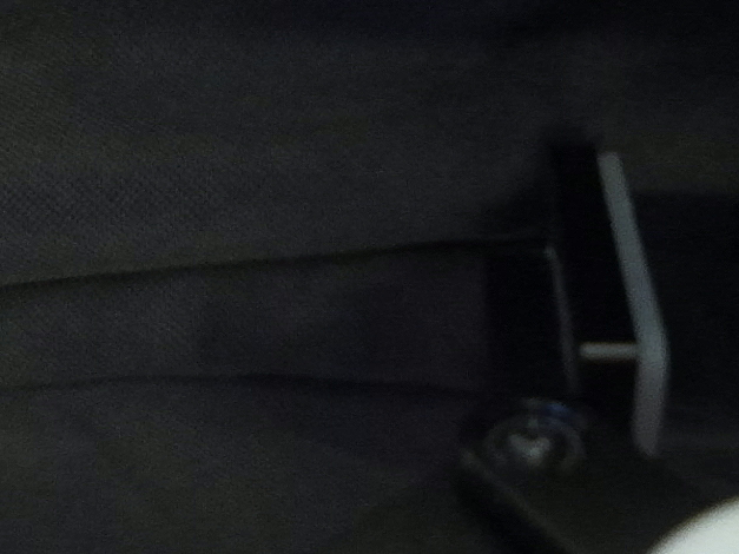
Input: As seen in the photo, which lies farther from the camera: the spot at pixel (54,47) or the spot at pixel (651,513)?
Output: The spot at pixel (54,47).
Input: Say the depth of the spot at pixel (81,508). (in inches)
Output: 8.2 in.
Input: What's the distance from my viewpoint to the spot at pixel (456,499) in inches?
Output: 4.1 in.
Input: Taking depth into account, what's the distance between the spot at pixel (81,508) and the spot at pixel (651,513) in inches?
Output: 5.3 in.
